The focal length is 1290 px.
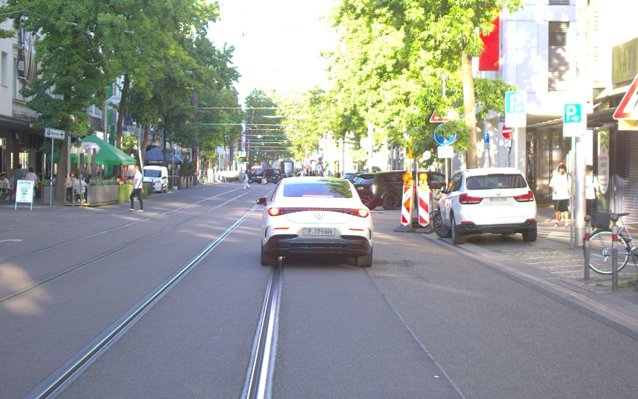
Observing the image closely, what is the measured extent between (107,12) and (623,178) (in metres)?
25.7

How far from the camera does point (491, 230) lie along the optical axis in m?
29.4

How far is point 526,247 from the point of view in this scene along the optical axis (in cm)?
2725

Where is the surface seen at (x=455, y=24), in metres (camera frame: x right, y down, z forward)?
(3.75, -4.77, 35.30)

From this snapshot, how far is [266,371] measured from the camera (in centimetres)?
1015

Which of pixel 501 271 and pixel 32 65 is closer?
pixel 501 271

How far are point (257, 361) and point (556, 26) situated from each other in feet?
139

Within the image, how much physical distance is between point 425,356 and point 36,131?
194ft

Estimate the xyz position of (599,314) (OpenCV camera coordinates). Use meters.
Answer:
(3.17, 1.29, 14.57)

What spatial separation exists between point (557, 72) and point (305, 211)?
32.7m

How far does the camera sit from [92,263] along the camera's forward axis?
68.9ft

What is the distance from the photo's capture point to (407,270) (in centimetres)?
2082

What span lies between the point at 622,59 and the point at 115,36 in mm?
23607

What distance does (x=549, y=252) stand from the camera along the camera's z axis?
25706 mm

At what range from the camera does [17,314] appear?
13612 mm

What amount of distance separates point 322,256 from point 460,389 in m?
11.0

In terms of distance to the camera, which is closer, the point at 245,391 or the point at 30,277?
the point at 245,391

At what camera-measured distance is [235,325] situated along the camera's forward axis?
501 inches

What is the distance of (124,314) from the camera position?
13.6m

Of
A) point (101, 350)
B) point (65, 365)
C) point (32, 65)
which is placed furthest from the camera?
point (32, 65)

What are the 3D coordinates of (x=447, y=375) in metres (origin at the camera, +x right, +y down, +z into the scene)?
(0.99, 1.35, 9.94)

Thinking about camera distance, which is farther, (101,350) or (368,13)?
(368,13)

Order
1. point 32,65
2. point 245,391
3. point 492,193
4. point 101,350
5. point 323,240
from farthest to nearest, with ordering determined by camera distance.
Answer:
point 32,65, point 492,193, point 323,240, point 101,350, point 245,391
